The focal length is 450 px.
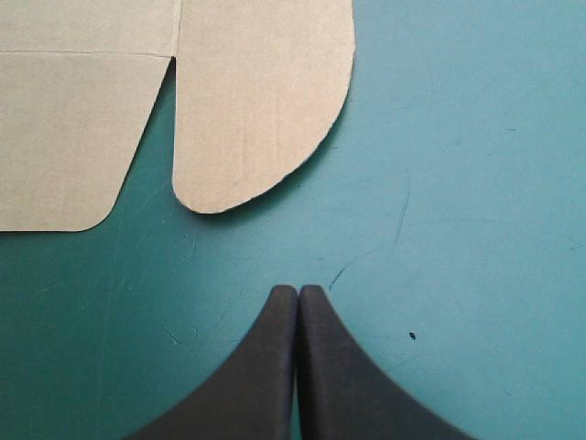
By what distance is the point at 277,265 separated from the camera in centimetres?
21.3

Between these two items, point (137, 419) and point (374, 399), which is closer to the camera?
point (374, 399)

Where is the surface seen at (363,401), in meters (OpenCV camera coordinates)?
(0.011, 0.031, 0.069)

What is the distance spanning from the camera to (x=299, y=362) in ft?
0.338

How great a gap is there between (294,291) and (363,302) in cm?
10.2

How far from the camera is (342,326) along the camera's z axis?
3.75 inches

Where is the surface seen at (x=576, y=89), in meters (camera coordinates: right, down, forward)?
(0.147, -0.056, 0.236)

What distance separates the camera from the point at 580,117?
231mm

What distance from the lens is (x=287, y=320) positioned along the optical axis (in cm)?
9.7

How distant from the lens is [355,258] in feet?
0.700

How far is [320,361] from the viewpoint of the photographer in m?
0.082

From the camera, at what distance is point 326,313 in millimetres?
101

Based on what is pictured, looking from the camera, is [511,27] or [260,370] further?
[511,27]

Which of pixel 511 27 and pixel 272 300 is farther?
pixel 511 27

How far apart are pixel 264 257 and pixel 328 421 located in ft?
0.500

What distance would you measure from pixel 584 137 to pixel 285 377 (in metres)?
0.218

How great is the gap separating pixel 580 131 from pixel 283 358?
0.706 ft

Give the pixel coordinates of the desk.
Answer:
(457, 184)
